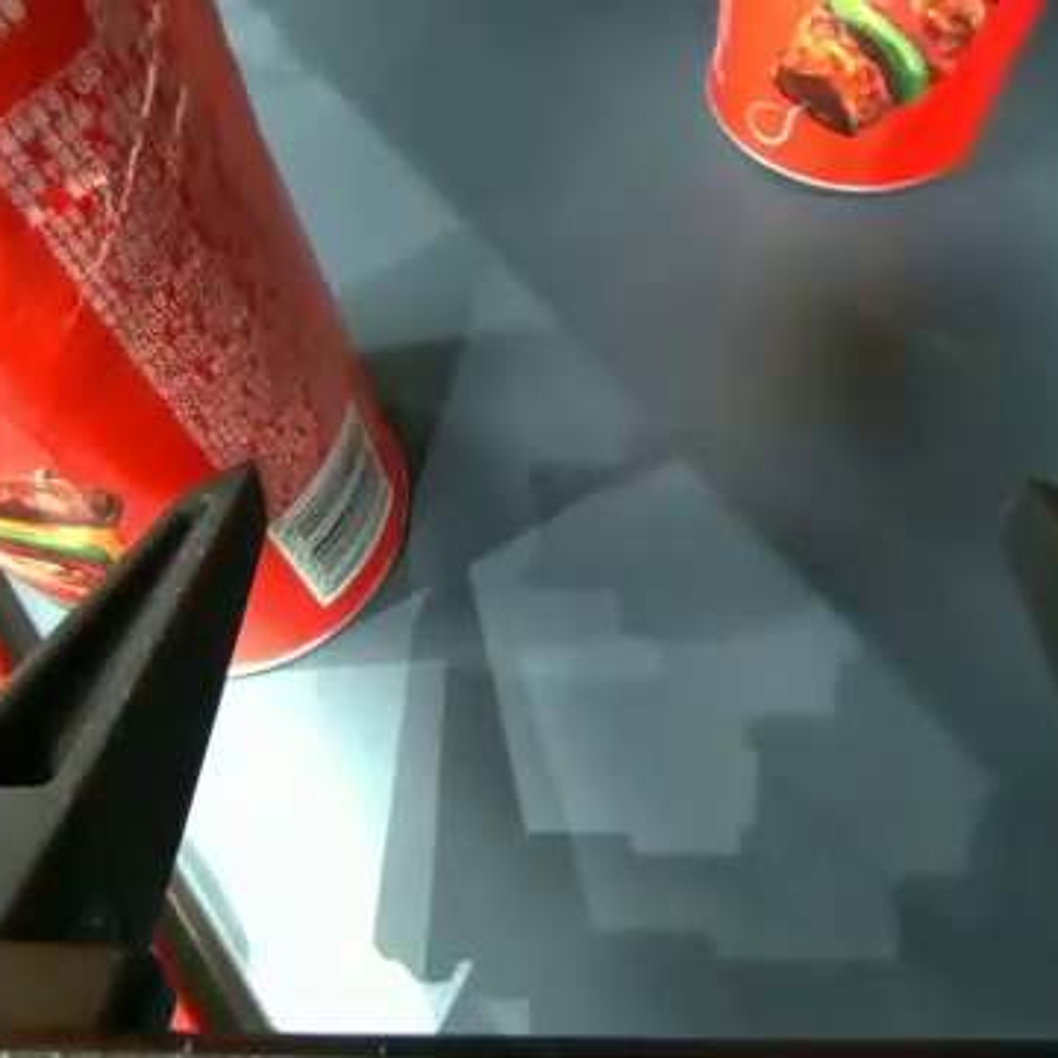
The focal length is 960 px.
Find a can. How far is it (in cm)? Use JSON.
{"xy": [853, 83], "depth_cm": 21.2}
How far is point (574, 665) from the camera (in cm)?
18.4
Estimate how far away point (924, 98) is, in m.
0.213
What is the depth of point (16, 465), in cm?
10.8
